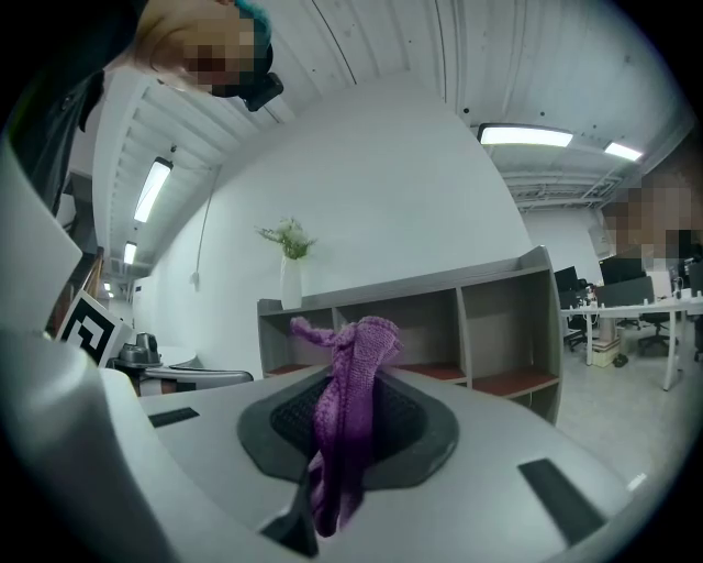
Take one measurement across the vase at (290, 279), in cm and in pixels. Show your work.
Physical size ~ 16.9 cm
Endpoints: (289, 258), (292, 308)
Size in pixels = sqrt((292 - 289)**2 + (308 - 258)**2) = 50 px
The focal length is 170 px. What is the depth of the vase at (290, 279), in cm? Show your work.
Depth = focal length * physical size / size in pixels = 170 * 16.9 / 50 = 57.5 cm
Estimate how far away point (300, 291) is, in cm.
55.6
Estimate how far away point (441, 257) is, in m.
0.487
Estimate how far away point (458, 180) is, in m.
0.496
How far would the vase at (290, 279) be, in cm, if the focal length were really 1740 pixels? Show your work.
Depth = focal length * physical size / size in pixels = 1740 * 16.9 / 50 = 588.1 cm
